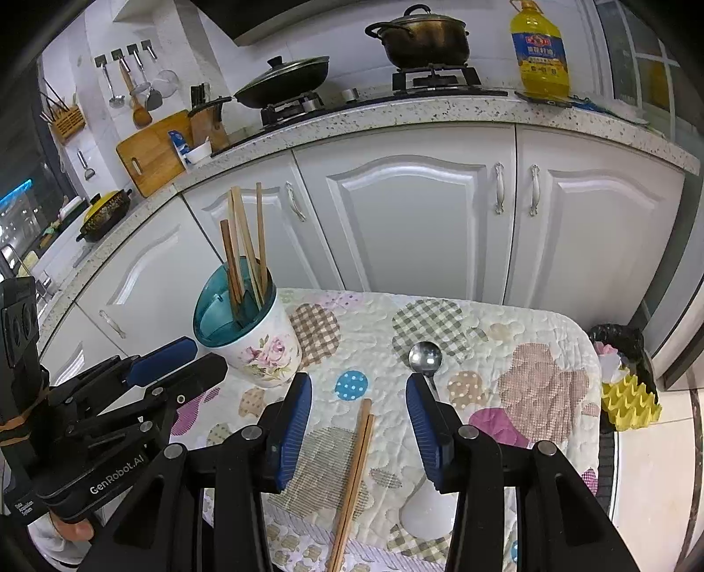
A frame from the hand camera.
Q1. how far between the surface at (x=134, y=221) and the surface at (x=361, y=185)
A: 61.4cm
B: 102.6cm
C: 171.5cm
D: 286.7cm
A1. A

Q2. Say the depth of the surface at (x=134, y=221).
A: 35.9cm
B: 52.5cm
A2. B

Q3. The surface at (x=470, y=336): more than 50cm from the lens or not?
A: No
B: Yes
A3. A

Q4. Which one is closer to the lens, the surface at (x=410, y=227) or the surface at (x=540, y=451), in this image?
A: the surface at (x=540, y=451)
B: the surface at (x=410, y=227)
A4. A

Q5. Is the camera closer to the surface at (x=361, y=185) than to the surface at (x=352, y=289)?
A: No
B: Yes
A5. B

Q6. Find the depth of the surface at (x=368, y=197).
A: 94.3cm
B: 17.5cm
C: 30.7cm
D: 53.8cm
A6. D

